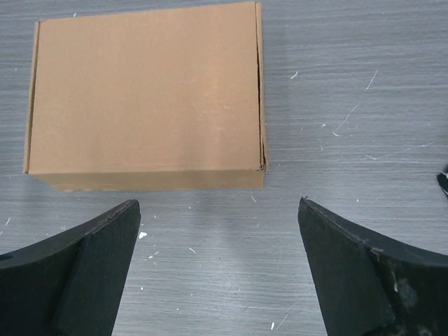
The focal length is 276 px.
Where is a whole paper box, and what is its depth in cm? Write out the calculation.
Location: (147, 99)
Endpoints: (29, 99), (263, 95)
Span in the image = √((263 - 29)² + (99 - 95)²) = 234 px
Real span ≈ 25.9 cm
Depth = focal length × real span / span in the image = 276 × 25.9 / 234 = 30.5 cm
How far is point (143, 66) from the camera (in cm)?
29.6
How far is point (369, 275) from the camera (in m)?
0.078
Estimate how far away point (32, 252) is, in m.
0.081
